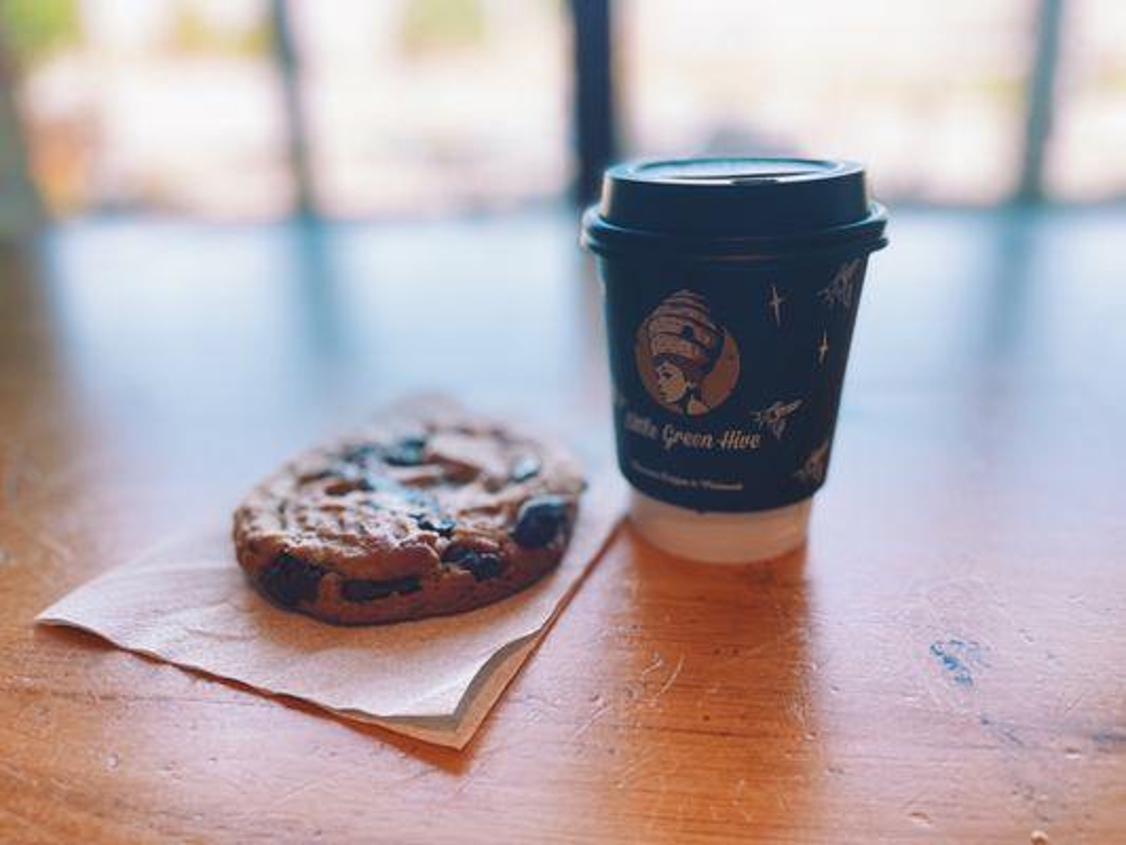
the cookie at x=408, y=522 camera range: 38.5 centimetres
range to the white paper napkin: 35.9 centimetres
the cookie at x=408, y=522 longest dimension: 9.7 centimetres
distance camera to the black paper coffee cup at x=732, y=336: 36.5 centimetres
